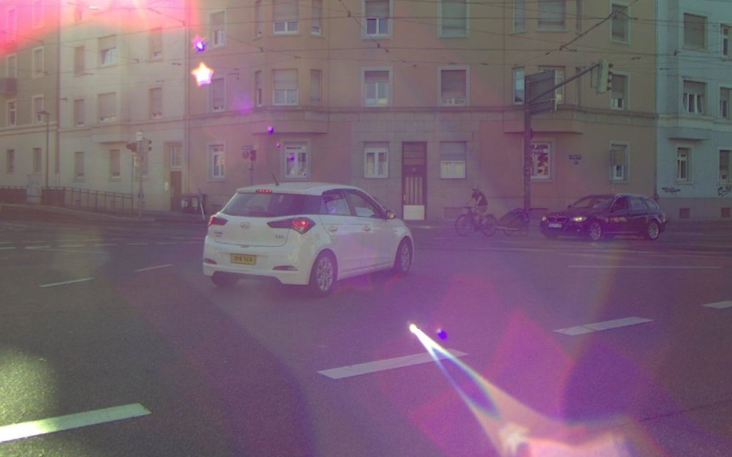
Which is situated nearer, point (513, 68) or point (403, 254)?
point (403, 254)

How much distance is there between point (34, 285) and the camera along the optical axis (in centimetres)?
841

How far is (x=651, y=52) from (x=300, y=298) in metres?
33.8

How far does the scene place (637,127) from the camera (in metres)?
36.3

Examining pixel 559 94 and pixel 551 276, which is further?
pixel 559 94

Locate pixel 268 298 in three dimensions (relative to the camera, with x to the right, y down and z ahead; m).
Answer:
(-1.18, 0.81, 8.32)

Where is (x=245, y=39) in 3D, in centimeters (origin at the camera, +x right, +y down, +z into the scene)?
(-609, -917, 3399)

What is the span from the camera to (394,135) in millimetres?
33670

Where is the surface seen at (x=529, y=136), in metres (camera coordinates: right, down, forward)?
(7.79, -4.31, 33.69)

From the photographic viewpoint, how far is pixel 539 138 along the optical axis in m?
37.7

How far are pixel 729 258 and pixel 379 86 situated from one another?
83.1ft

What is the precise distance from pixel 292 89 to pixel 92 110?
15522mm

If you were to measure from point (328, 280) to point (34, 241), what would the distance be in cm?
797

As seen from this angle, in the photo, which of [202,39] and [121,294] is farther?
[202,39]

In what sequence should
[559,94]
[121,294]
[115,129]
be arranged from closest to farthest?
[121,294], [559,94], [115,129]

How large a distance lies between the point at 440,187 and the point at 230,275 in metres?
24.8

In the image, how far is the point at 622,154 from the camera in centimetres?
3580

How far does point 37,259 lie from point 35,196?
25.4 m

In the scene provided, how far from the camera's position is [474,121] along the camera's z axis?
33.5 metres

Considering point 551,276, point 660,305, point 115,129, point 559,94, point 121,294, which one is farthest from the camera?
point 115,129

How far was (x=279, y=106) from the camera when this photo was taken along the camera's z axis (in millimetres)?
32874

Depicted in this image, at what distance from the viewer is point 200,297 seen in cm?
819

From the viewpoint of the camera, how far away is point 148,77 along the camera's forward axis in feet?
127
